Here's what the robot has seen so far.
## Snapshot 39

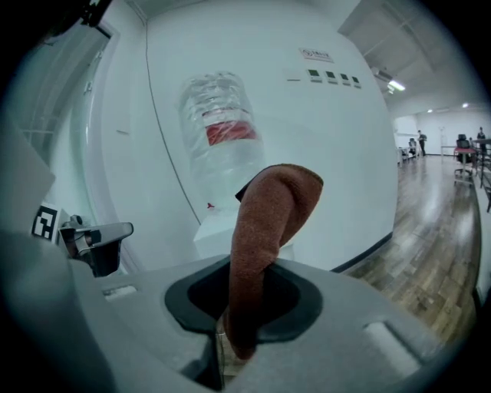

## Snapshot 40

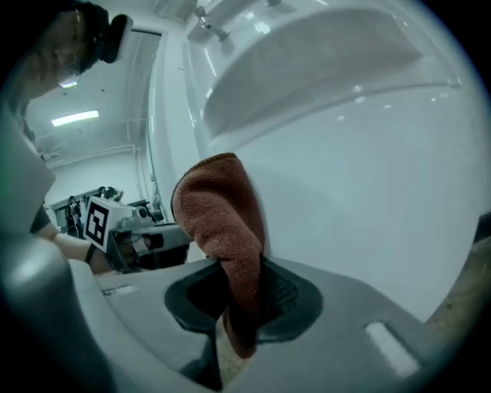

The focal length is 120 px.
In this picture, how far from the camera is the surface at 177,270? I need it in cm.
6.6 centimeters

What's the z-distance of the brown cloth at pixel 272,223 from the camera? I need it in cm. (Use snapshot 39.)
8.2 centimeters

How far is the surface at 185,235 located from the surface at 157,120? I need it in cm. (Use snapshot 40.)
66.0 centimeters

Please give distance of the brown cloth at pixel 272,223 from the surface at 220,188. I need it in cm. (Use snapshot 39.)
25.1 centimeters

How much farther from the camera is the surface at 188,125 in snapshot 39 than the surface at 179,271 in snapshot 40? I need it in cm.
21.5 centimeters

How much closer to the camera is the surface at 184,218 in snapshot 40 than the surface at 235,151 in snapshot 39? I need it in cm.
19.1 centimeters

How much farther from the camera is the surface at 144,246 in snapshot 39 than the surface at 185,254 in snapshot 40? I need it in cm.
38.7 centimeters

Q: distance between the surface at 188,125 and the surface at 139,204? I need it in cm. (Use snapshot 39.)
55.2 centimeters

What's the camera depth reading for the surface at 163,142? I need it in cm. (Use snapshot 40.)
45.8 centimeters

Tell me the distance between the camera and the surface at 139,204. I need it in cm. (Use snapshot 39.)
51.5 centimeters

